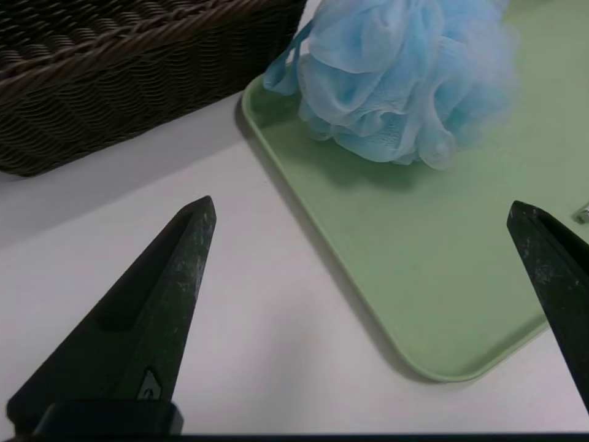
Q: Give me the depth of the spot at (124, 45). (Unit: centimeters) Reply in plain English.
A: 22.2 cm, roughly.
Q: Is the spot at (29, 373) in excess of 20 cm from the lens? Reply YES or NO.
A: YES
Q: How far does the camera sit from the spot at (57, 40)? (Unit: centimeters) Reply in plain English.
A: Somewhere near 36.0 cm.
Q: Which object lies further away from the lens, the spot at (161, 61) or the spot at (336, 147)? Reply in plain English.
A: The more distant is the spot at (336, 147).
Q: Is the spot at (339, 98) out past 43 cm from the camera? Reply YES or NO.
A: NO
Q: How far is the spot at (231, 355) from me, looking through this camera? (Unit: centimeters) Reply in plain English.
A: About 23.7 cm from the camera.
